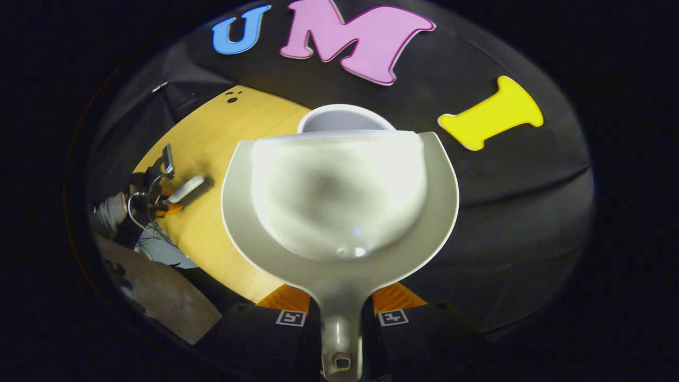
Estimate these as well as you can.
What depth would a depth sensor at the camera report for the spot at x=417, y=136, in m?
Approximately 0.159 m.
Tell me if the spot at x=202, y=241 is beyond 0.2 m from the camera.
Yes
Estimate depth: the spot at x=325, y=249. Report lengths in m.
Around 0.145 m.
